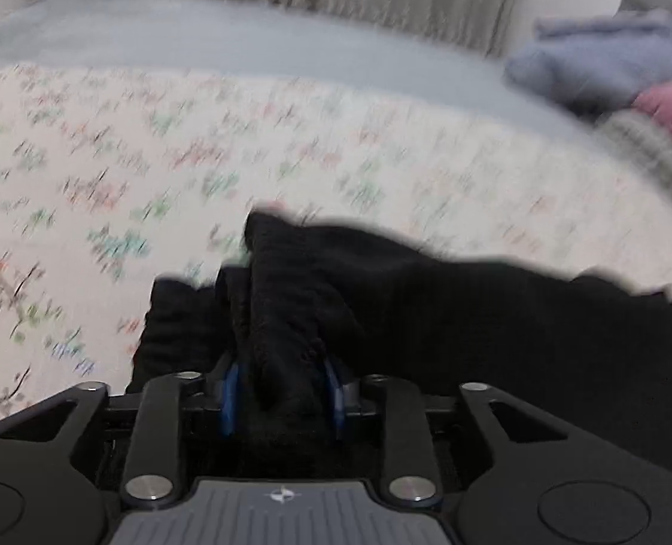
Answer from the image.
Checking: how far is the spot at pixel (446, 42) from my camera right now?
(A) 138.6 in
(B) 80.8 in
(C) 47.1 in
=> (B) 80.8 in
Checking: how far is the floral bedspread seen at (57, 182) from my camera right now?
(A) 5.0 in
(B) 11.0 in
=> (B) 11.0 in
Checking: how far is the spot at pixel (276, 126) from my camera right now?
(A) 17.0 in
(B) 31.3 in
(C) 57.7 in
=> (A) 17.0 in
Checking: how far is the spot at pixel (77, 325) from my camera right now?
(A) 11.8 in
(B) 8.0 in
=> (B) 8.0 in
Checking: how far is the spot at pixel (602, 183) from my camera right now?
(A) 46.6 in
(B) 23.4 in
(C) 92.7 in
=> (B) 23.4 in
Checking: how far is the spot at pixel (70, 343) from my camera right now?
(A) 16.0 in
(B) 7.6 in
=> (B) 7.6 in
